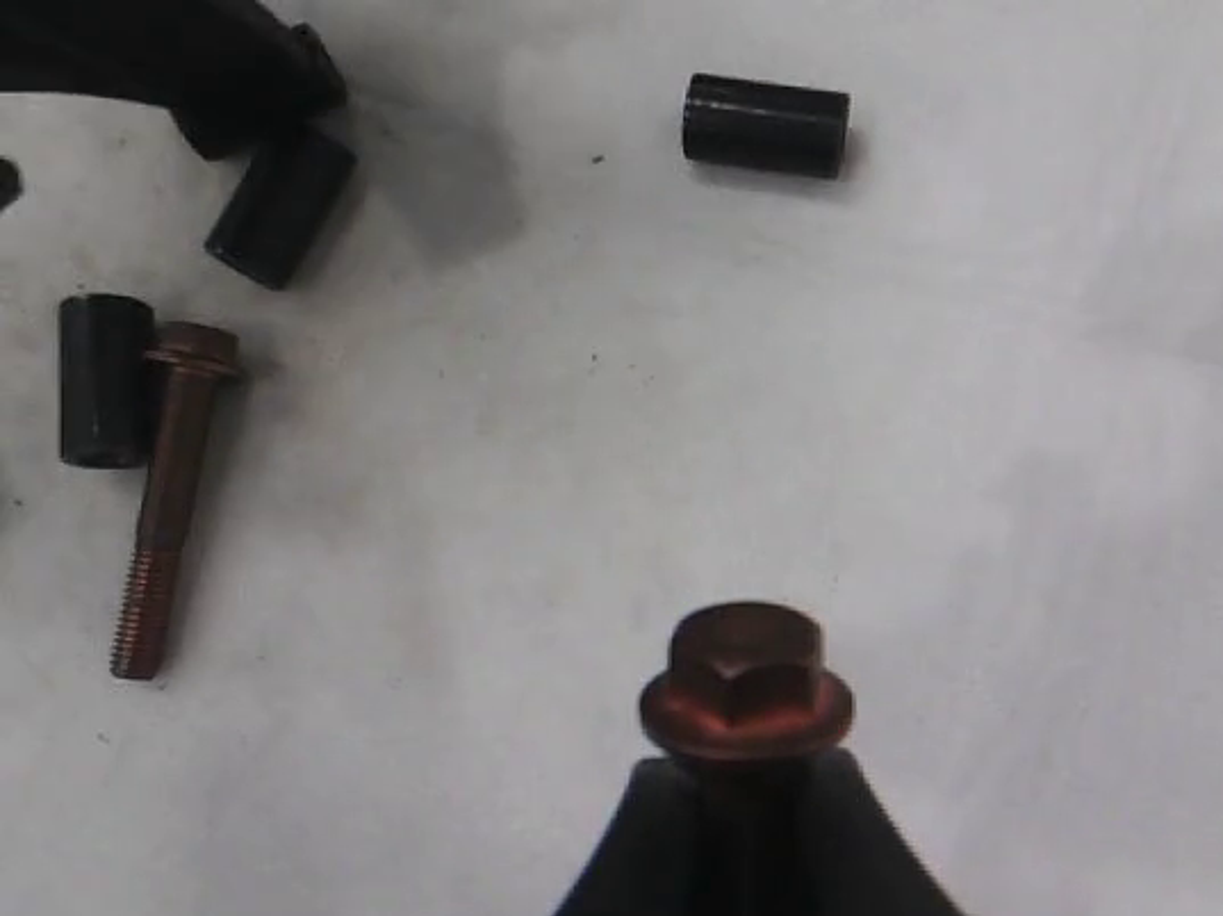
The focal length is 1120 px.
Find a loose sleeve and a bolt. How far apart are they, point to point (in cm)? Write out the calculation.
Loose sleeve: at (768, 126), depth ~ 22.5 cm
Bolt: at (745, 680), depth ~ 9.1 cm
Gap across the image ~ 9.0 cm
Depth gap = 22.5 - 9.1 = 13.4 cm
Straight-line distance = sqrt(gap across the image**2 + depth gap**2) = sqrt(9.0**2 + 13.4**2) = 16.1 cm
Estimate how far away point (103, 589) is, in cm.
23.4
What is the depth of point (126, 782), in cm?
22.9
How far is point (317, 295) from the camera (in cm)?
24.0
